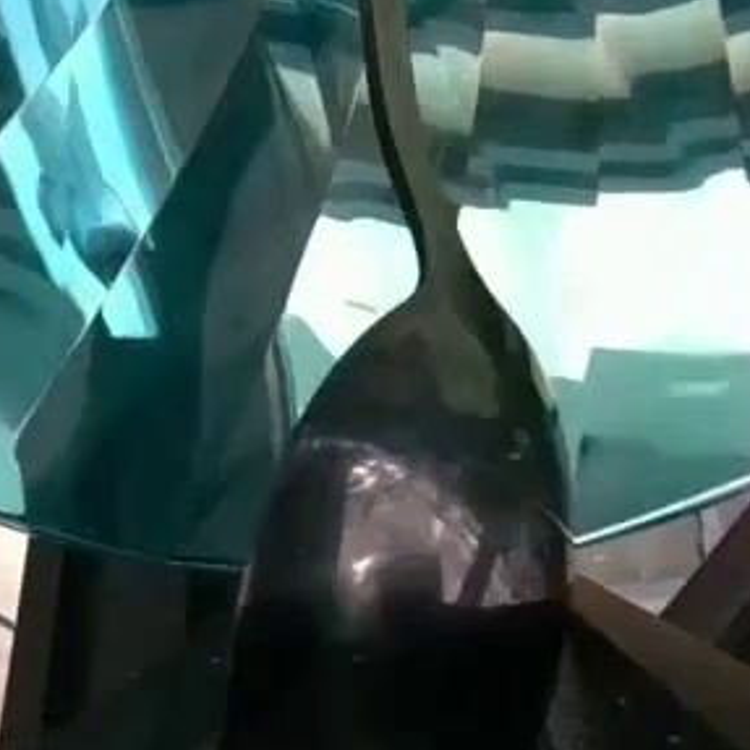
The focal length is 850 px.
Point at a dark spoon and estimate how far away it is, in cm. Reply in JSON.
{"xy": [395, 646], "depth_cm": 8.8}
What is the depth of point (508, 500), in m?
0.090
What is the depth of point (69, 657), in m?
0.116
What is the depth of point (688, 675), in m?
0.076
